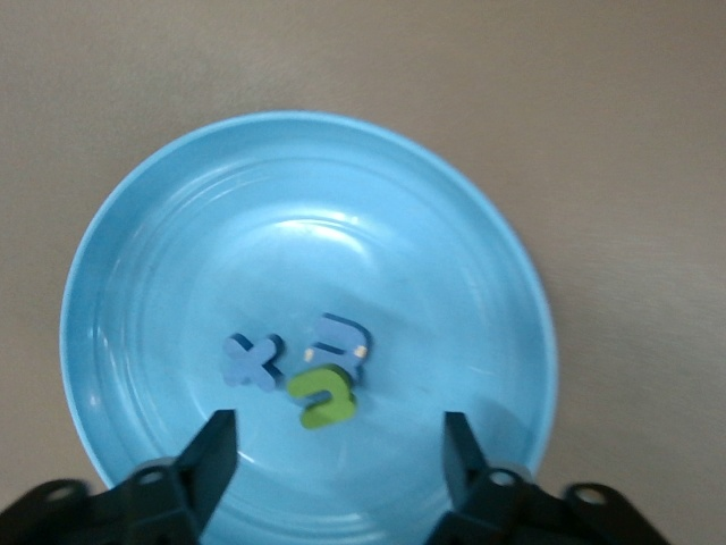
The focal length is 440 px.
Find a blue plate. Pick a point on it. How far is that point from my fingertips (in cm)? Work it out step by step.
Where the fingertips would meet: at (339, 443), depth ~ 16.4 cm
Blue plate: at (148, 226), depth ~ 17.8 cm
Forward = object depth - fingertip depth = 17.8 - 16.4 = 1.4 cm
Right of the fingertips ~ -7.9 cm
Down from the fingertips ~ -8.3 cm
Straight-line distance = sqrt(forward**2 + right**2 + down**2) = sqrt(1.4**2 + (-7.9)**2 + (-8.3)**2) = 11.5 cm
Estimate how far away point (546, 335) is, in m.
0.158
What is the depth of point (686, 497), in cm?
18.7
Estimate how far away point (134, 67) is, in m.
0.186
